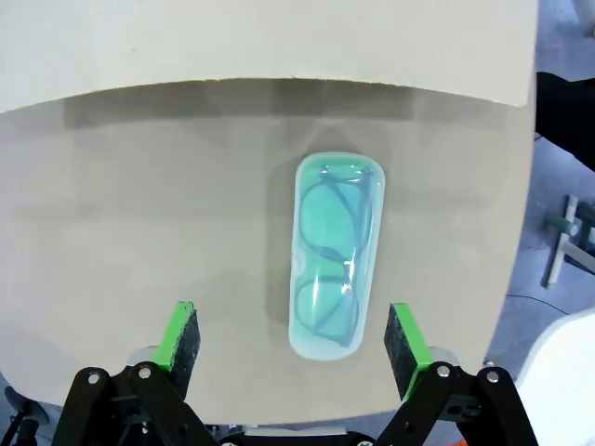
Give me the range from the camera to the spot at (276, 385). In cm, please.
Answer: Approx. 30.3cm
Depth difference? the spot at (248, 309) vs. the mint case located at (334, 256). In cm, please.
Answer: Approx. 3.7cm
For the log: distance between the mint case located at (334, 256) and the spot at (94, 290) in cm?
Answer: Approx. 20.8cm
